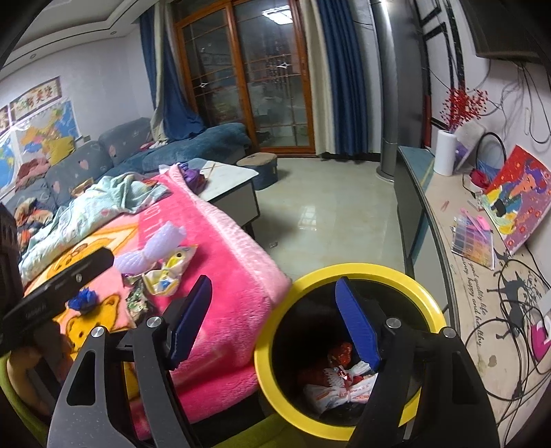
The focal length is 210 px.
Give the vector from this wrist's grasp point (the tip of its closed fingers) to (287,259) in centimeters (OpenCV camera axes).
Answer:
(7.1, 13.5, 96.3)

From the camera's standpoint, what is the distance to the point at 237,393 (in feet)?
0.662

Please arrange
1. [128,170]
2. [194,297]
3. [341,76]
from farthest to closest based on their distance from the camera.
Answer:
[128,170]
[341,76]
[194,297]

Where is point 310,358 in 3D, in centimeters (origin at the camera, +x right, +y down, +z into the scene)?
(8.1, 28.9, 39.2)

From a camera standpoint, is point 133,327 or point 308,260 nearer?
point 133,327

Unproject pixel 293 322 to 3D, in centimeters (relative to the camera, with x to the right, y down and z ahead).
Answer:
(3.1, 15.5, 31.6)

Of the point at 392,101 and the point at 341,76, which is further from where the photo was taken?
the point at 341,76

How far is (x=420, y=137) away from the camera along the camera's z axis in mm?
1335

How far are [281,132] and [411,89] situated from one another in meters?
1.627

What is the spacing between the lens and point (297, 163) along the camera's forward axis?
2152mm

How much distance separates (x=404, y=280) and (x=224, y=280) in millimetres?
278

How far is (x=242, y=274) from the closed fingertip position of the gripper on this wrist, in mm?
165

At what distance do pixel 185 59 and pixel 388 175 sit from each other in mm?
2851

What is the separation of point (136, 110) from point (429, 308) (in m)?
3.906

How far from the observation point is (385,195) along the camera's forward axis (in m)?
1.428

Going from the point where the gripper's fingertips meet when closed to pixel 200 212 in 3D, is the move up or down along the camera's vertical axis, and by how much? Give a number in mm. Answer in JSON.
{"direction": "up", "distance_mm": 69}

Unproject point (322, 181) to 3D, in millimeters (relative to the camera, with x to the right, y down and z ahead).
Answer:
(414, -378, 1742)

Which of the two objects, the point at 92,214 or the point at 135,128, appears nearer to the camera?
the point at 92,214

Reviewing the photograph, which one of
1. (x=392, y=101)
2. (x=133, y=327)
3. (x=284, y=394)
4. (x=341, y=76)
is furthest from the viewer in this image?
(x=341, y=76)

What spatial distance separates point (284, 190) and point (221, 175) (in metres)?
0.763

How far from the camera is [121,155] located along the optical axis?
219.9cm

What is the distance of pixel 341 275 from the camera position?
1.077 ft

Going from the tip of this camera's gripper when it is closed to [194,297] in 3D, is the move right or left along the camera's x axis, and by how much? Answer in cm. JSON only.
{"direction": "left", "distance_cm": 4.0}

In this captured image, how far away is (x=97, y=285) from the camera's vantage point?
0.299 m

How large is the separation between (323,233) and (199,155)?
1.224 meters

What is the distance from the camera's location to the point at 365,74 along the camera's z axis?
1445 millimetres

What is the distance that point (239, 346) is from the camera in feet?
0.746
